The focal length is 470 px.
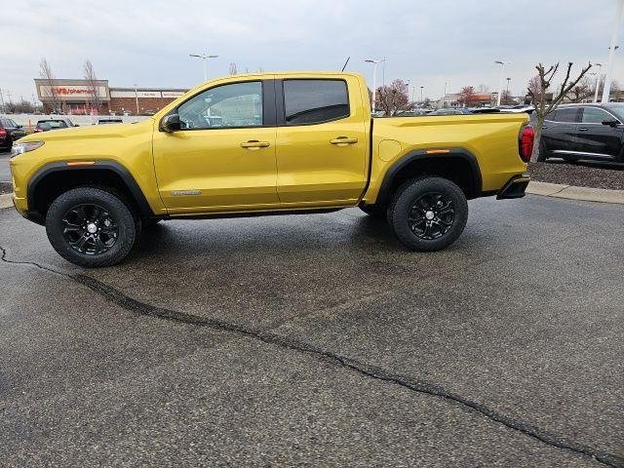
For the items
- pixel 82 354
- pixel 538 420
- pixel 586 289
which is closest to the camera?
pixel 538 420

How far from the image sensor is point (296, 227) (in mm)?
6410

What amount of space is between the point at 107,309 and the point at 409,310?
8.01 ft

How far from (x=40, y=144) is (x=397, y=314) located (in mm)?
3792

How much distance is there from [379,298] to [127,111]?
7420 centimetres

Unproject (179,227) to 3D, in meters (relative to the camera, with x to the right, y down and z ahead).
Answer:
(-1.83, -0.09, 6.55)

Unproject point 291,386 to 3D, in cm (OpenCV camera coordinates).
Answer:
(-12, 89, 275)

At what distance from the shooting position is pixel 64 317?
374cm

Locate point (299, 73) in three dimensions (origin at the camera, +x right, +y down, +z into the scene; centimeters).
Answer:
(-13, -171, 503)

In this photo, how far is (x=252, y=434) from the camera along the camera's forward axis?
235 centimetres

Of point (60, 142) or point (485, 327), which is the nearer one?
point (485, 327)

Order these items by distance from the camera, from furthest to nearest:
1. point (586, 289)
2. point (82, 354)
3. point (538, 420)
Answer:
point (586, 289) > point (82, 354) > point (538, 420)

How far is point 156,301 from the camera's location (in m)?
4.00

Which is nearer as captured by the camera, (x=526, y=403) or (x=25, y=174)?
(x=526, y=403)

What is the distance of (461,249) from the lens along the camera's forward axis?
5.36 m

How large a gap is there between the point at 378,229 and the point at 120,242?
3.17 m

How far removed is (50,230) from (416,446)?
4.13 m

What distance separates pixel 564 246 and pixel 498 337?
2.74 m

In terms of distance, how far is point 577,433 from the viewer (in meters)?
2.31

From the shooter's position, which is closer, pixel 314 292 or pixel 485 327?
pixel 485 327

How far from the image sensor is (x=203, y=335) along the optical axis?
3373 mm

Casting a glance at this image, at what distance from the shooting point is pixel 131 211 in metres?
5.00

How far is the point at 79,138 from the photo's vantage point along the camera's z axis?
4.66 m
